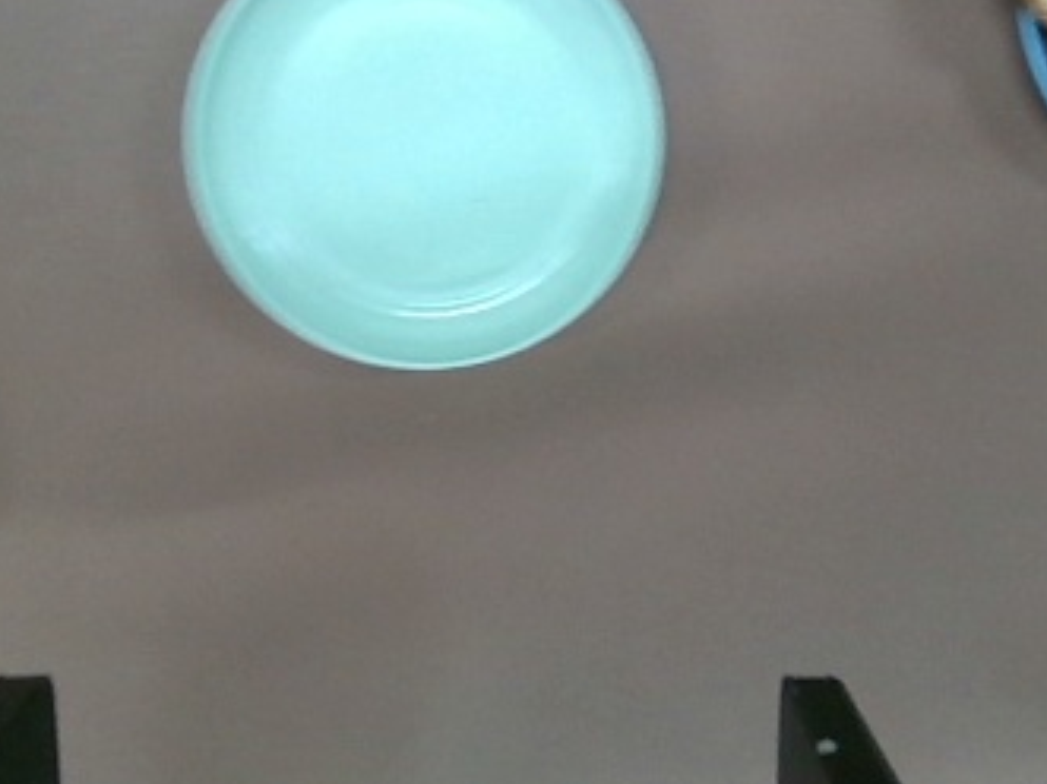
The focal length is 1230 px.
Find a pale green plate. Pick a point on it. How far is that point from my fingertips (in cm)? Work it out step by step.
Where the fingertips would meet: at (423, 700), depth ≈ 16.4 cm
Pale green plate: at (422, 131), depth ≈ 53.6 cm
Ahead = object depth - fingertip depth = 53.6 - 16.4 = 37.2 cm
Right of the fingertips ≈ -2.4 cm
Down from the fingertips ≈ -10.9 cm
Distance = √(ahead² + right² + down²) = √(37.2² + (-2.4)² + (-10.9)²) = 38.8 cm
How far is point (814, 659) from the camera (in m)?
0.616
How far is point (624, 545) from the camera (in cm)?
59.5
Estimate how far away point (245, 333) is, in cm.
56.1
